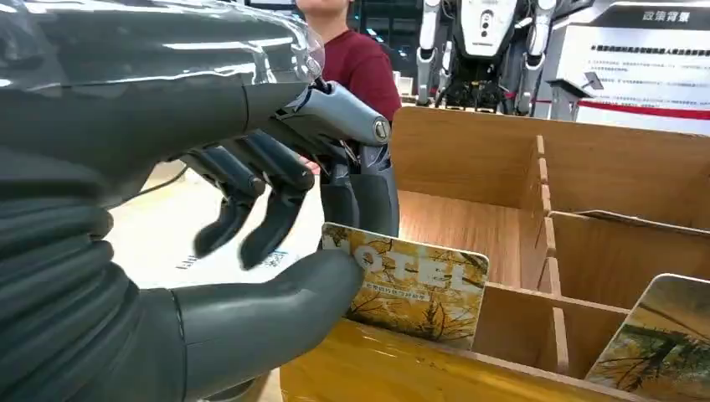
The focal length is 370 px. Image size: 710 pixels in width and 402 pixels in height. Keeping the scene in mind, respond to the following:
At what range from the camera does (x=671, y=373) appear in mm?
117

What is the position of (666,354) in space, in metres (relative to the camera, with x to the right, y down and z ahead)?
(0.099, 0.048, 0.114)

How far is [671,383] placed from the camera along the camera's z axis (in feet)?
0.389

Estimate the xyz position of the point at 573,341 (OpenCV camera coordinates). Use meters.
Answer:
(0.086, 0.054, 0.141)

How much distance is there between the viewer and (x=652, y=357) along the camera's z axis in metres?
0.116

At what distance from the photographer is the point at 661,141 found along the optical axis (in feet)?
0.682

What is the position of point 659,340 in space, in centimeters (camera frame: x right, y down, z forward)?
(9.5, 4.3, 11.2)

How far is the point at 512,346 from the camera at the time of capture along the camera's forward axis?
148 mm

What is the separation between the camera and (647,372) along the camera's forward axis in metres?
0.120

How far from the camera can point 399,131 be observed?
0.250m

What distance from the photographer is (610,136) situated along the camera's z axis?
0.215 metres

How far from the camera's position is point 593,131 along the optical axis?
217mm
